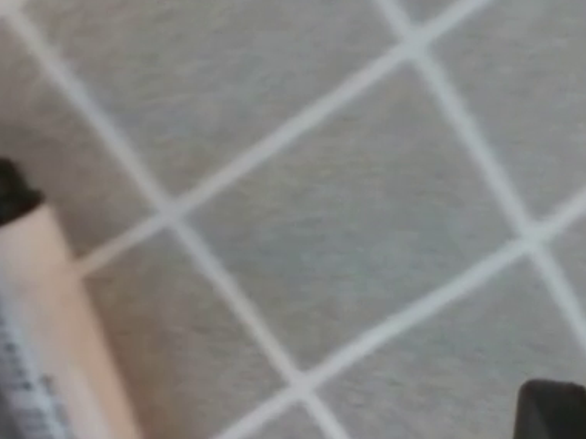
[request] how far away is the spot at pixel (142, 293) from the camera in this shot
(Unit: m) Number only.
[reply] 0.144
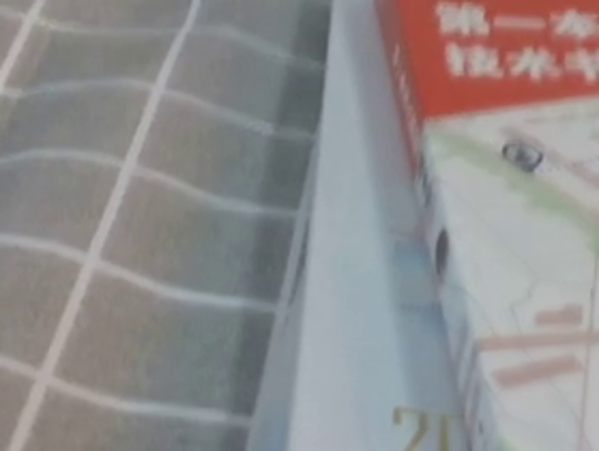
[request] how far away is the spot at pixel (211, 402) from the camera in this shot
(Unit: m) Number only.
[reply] 0.294
